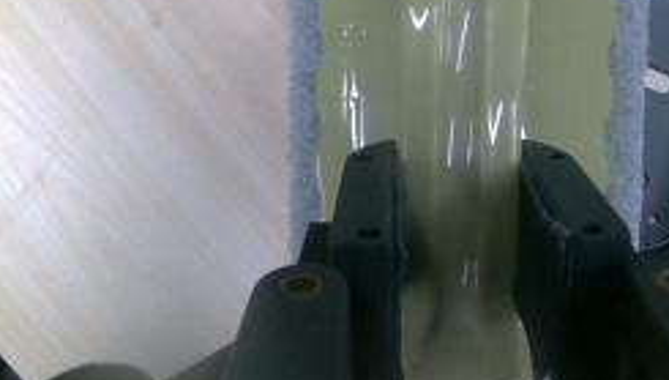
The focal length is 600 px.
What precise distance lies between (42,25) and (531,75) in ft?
0.708

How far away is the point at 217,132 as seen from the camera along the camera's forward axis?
0.250 metres

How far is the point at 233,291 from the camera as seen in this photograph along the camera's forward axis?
263 mm

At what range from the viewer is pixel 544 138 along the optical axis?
0.108m

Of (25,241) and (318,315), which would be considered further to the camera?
(25,241)

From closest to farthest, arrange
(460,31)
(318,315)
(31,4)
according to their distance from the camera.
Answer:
(318,315), (460,31), (31,4)

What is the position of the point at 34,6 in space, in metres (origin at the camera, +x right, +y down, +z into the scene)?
(-0.120, -0.074, 0.249)

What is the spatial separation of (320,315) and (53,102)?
0.226 meters

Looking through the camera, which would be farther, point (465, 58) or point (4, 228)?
point (4, 228)

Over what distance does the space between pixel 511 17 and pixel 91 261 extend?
0.750ft

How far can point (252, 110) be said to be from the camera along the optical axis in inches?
9.67

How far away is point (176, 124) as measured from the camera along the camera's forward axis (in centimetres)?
25.1

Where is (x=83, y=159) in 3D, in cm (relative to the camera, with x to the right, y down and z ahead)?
(-10.4, -1.3, 26.0)

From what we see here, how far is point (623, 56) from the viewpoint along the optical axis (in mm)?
106

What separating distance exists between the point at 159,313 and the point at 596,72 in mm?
219

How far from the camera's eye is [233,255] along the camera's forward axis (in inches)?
10.24

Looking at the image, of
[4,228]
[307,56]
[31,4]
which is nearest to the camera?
[307,56]

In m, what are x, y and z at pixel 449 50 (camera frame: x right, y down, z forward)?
(0.018, -0.022, 0.091)

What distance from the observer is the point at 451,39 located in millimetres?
91

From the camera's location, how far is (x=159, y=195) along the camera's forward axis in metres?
0.259

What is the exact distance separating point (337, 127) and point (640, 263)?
2.45 inches

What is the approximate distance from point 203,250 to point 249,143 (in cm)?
5.1
